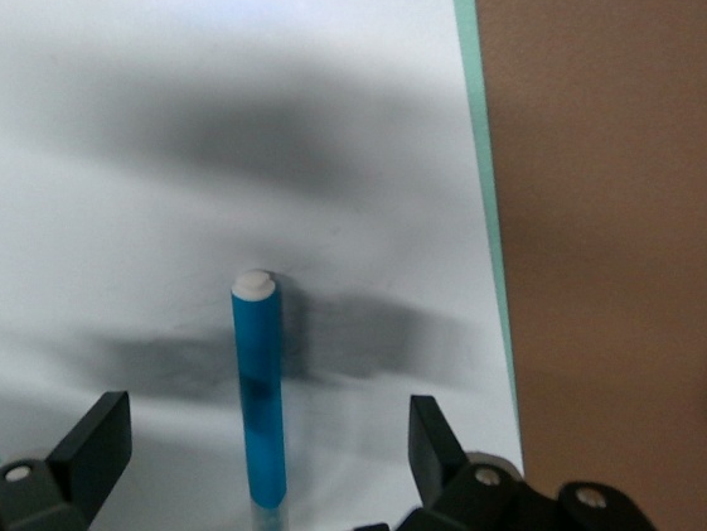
Own-frame vertical TCP shift toward the blue marker at column 255, row 294 ... up
the blue marker at column 255, row 294 distance from viewpoint (metres) ... 0.17
